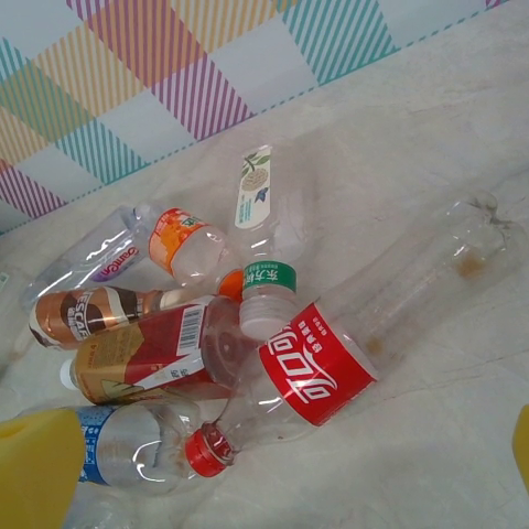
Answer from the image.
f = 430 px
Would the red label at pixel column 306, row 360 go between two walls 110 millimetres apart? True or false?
true
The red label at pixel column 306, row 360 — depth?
roughly 9.6 inches
